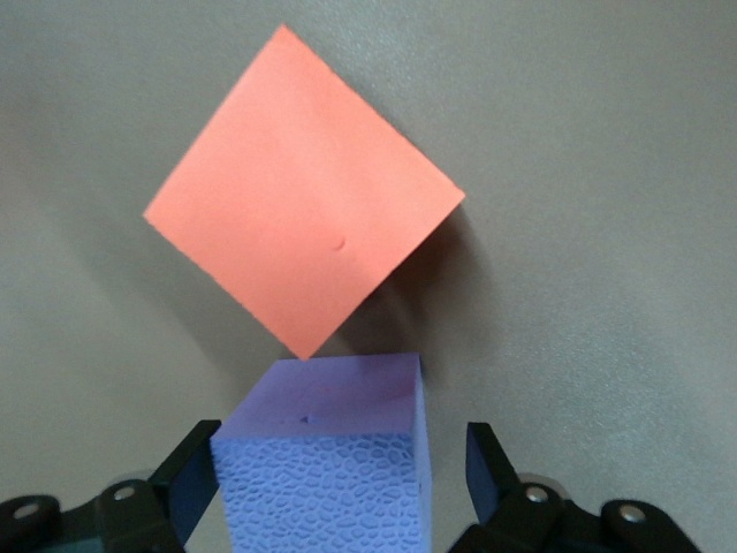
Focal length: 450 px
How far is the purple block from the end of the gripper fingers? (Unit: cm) It measures 3.9 cm.
